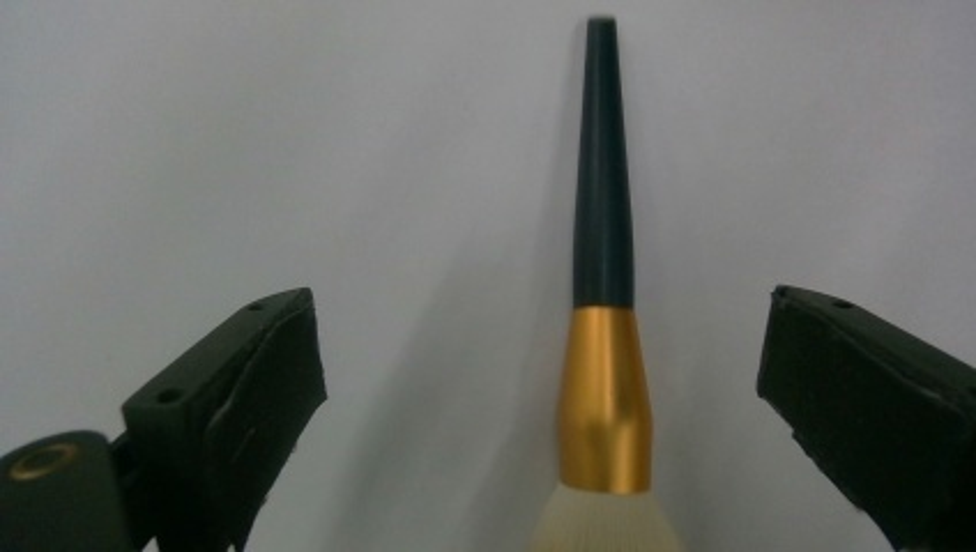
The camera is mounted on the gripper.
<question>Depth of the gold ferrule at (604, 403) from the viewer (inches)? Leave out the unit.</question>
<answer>4.9</answer>
